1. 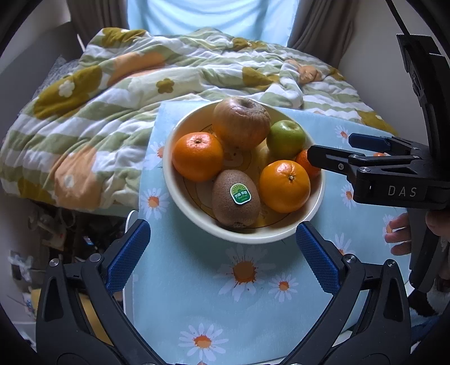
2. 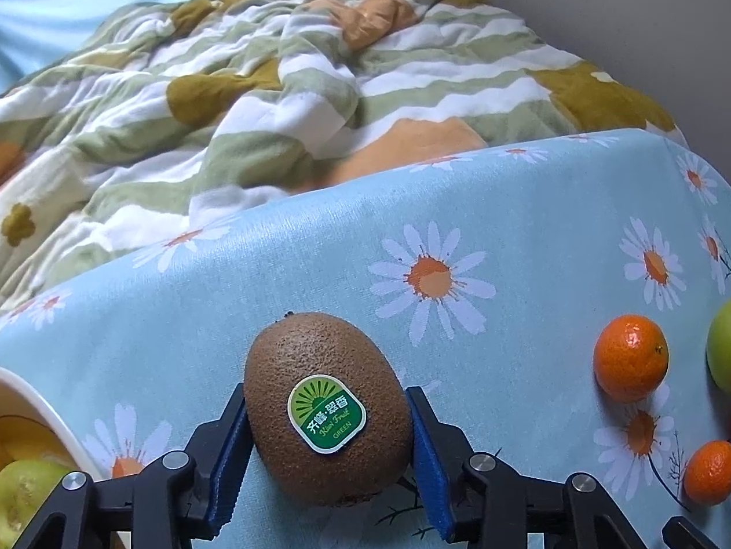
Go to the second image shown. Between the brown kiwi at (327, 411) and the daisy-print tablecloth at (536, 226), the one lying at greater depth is the daisy-print tablecloth.
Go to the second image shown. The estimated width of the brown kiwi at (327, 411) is 0.046 meters.
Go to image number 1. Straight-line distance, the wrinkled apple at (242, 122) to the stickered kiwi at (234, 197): 0.080 meters.
